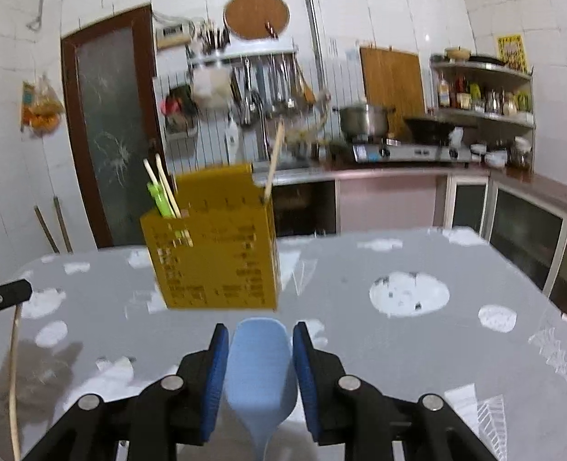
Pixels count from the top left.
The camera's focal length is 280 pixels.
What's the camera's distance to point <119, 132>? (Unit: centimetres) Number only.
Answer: 140.0
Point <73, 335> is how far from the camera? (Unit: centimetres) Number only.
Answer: 28.1
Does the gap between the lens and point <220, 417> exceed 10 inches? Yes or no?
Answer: no
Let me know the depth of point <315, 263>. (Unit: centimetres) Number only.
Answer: 41.5
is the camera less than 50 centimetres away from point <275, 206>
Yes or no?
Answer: no
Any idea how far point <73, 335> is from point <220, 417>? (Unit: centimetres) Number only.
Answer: 24.9
